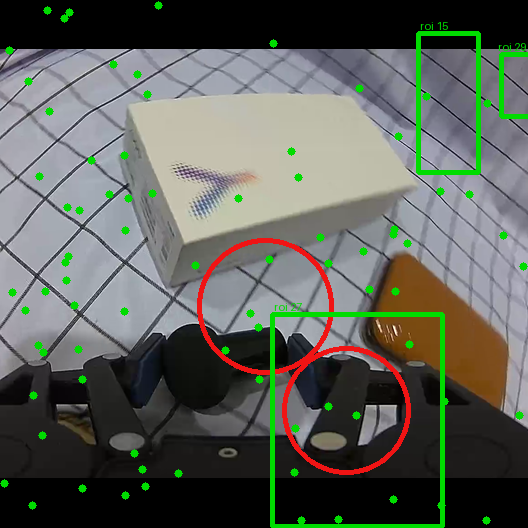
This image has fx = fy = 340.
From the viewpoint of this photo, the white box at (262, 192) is 16.8 centimetres away.
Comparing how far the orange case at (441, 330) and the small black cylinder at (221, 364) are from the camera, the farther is the orange case.
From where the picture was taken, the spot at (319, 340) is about 20.4 centimetres away.
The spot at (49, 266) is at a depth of 16.3 centimetres.
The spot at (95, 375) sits 8.5 centimetres from the camera.
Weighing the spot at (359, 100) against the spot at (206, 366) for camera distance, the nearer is the spot at (206, 366).
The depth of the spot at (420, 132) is 34.5 centimetres.
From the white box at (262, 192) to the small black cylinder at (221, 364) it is 8.5 centimetres.
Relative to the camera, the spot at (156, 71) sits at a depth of 25.6 centimetres.
